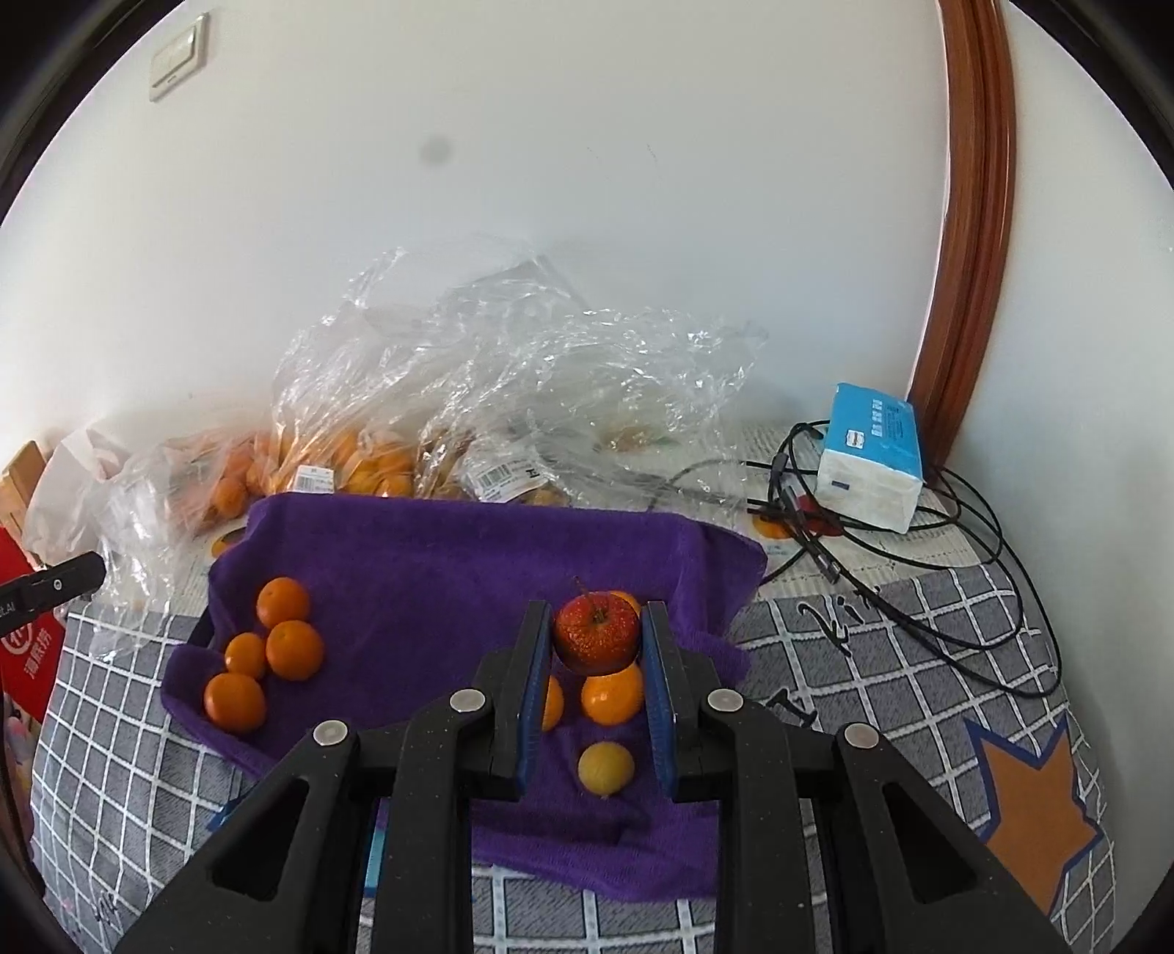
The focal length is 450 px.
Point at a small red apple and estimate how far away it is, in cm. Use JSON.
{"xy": [596, 627], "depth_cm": 11.2}
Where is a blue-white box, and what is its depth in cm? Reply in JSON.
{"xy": [870, 465], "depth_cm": 29.6}
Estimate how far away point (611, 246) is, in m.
0.340
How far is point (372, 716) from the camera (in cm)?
21.5
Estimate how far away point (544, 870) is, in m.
0.147
